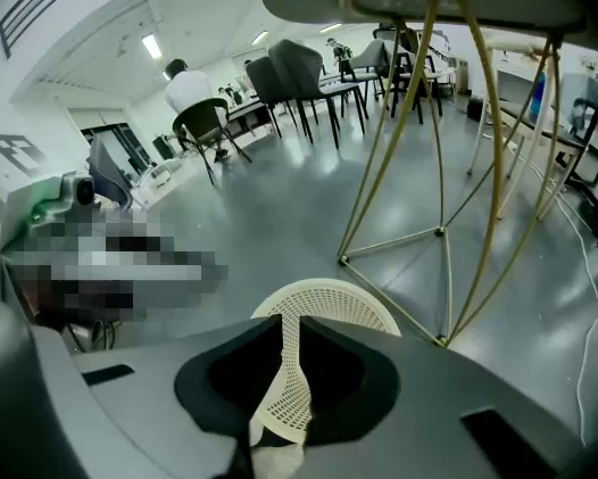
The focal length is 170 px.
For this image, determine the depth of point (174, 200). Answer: approximately 1.57 m
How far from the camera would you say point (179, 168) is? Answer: approximately 3.76 m
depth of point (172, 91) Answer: approximately 0.92 m
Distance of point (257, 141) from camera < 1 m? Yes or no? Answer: no
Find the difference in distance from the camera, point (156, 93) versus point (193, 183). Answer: approximately 1.67 m
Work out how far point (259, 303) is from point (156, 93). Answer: approximately 7.09 m
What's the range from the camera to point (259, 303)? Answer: approximately 0.63 m
